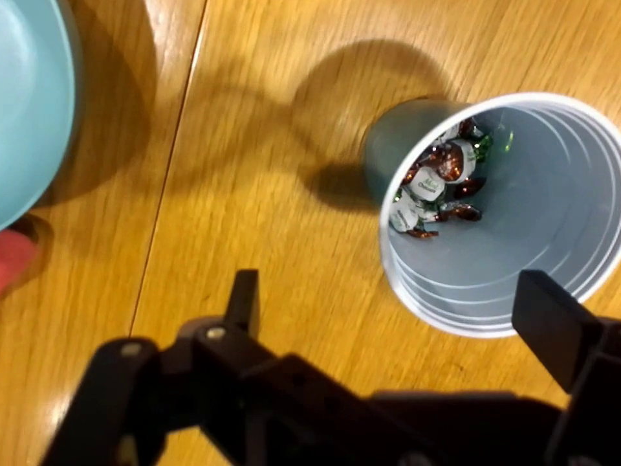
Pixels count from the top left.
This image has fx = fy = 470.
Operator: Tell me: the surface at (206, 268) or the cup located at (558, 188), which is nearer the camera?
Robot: The cup located at (558, 188)
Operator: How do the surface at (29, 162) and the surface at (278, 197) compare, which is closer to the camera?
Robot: The surface at (29, 162)
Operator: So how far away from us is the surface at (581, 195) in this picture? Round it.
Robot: 21 cm
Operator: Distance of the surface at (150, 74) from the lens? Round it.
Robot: 25 cm
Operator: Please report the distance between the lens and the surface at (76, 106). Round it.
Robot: 19 cm
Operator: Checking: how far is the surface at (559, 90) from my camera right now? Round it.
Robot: 28 cm
